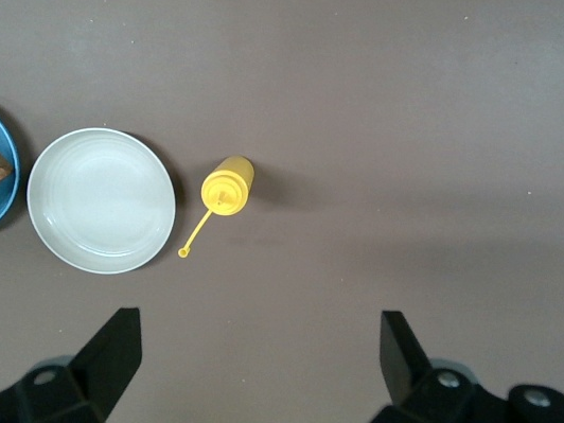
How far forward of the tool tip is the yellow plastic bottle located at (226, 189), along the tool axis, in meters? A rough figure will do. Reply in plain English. The approach depth from the fingertips to the yellow plastic bottle located at (226, 189) is about 0.25 m.
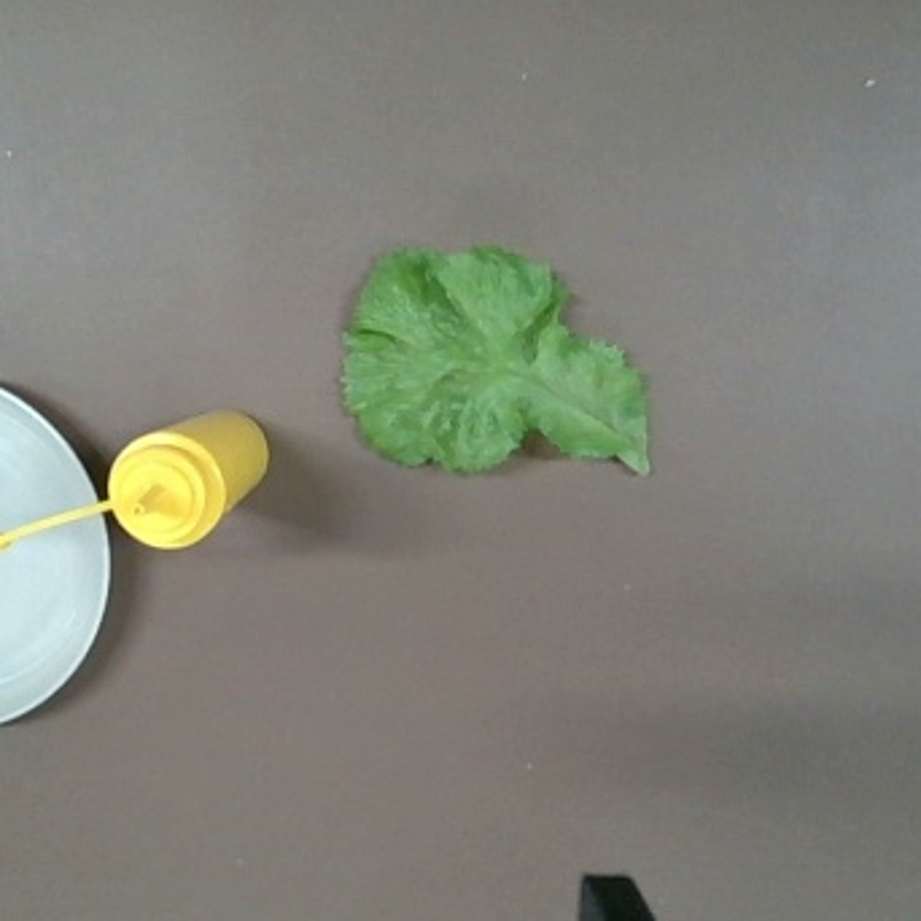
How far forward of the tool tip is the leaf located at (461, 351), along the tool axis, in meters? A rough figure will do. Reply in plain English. The approach depth from the fingertips to the leaf located at (461, 351) is about 0.37 m.
